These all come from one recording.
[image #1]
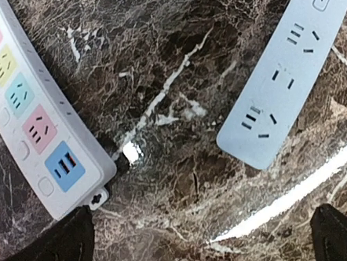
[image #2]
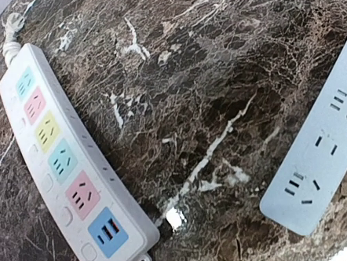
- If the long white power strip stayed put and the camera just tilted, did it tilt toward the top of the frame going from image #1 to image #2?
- yes
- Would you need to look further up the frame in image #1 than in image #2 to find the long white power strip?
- yes
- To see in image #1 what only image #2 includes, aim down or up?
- up
